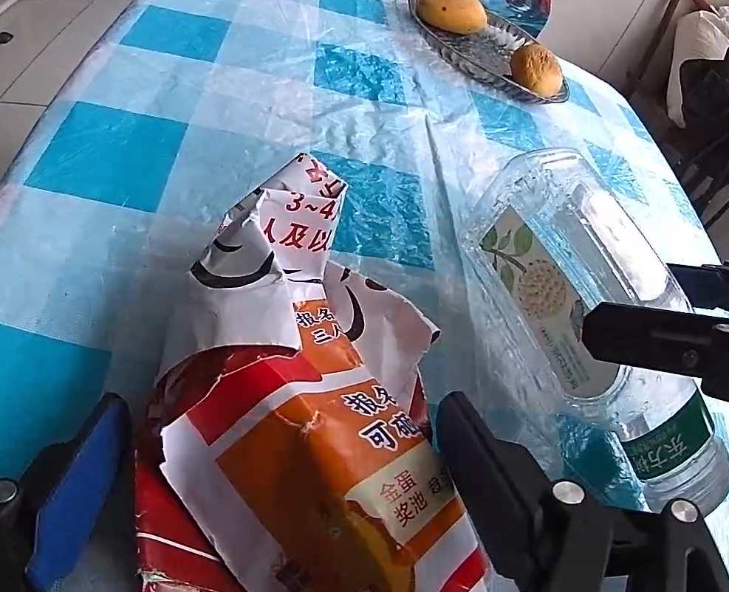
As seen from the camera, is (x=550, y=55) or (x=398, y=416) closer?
(x=398, y=416)

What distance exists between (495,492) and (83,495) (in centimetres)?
8.2

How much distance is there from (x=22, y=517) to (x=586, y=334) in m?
0.15

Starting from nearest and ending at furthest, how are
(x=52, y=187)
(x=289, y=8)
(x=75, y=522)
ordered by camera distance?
(x=75, y=522), (x=52, y=187), (x=289, y=8)

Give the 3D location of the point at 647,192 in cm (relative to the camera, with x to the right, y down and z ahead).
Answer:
(23.2, -7.8, 30.9)

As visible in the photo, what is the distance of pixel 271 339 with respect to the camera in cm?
9.5

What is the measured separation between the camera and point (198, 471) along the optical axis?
8.5 centimetres

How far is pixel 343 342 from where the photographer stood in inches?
4.34

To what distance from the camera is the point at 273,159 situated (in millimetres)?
178

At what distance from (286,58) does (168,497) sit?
224 millimetres

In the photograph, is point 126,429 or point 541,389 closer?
point 126,429

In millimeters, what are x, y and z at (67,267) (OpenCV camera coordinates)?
(-92, -8, 121)

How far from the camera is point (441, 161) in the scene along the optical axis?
220 mm

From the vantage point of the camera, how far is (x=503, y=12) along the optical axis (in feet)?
3.22

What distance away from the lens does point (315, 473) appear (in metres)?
0.08

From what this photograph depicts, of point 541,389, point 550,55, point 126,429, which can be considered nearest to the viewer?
point 126,429

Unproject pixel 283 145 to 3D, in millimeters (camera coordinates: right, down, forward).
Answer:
(-33, -64, 185)

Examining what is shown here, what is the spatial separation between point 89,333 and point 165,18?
0.20 m

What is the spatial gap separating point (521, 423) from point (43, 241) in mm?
177

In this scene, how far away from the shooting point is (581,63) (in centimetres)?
116.9

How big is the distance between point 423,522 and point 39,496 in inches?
2.90

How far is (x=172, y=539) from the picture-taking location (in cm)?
7.9

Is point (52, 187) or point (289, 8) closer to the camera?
point (52, 187)
